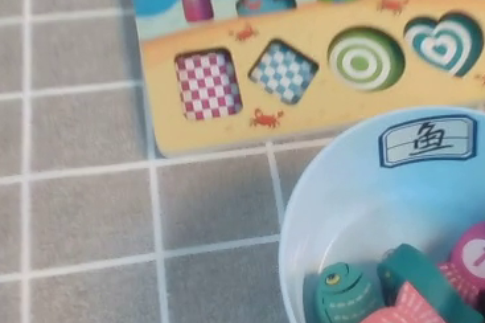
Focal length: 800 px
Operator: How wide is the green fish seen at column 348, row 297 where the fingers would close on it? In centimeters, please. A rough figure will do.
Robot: 2 centimeters
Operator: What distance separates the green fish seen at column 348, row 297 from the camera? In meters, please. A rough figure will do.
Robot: 0.29 meters
